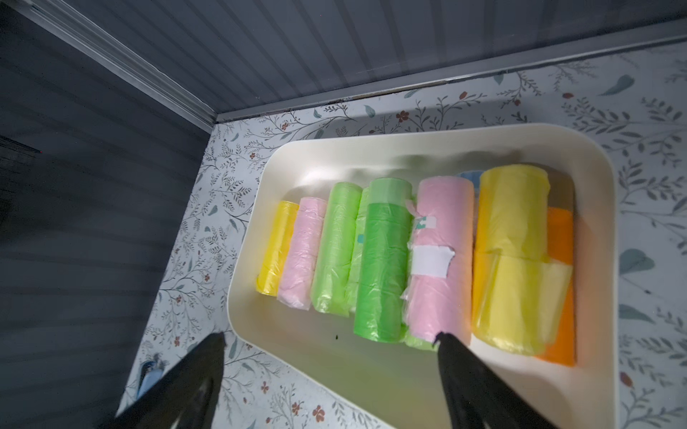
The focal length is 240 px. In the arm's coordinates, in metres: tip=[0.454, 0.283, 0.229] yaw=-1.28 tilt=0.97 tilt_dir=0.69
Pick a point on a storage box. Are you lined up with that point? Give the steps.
Storage box: pixel (385, 377)
Spot straight below the gripper: (410, 333)
Offset right in the image ≈ -0.046 m
Offset up in the image ≈ -0.044 m
Image right, in the arm's axes = (cos(yaw), sin(yaw)) = (cos(-1.28), sin(-1.28)) = (0.287, -0.958)
Image up, in the arm's axes = (-sin(yaw), cos(yaw)) = (0.958, 0.287)
Move = offset right · image right + offset up · image up = -0.046 · (0.287, -0.958) + (-0.044) · (0.958, 0.287) = (-0.055, 0.031) m
Target = tip + move = (0.454, 0.283) + (-0.055, 0.031) = (0.399, 0.314) m
Distance to move = √((-0.055)² + 0.031²) = 0.063 m
Lined up (within 0.02 m)? 0.063 ≥ 0.02, so no
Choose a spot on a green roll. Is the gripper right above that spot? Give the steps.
Green roll: pixel (332, 269)
Spot straight below the gripper: (410, 333)
Offset right in the image ≈ -0.091 m
Offset up in the image ≈ 0.062 m
Image right, in the arm's axes = (cos(yaw), sin(yaw)) = (cos(-1.28), sin(-1.28)) = (0.287, -0.958)
Image up, in the arm's axes = (-sin(yaw), cos(yaw)) = (0.958, 0.287)
Move = offset right · image right + offset up · image up = -0.091 · (0.287, -0.958) + 0.062 · (0.958, 0.287) = (0.033, 0.105) m
Target = tip + move = (0.454, 0.283) + (0.033, 0.105) = (0.487, 0.388) m
Distance to move = √(0.033² + 0.105²) = 0.110 m
Lined up (within 0.02 m)? 0.110 ≥ 0.02, so no
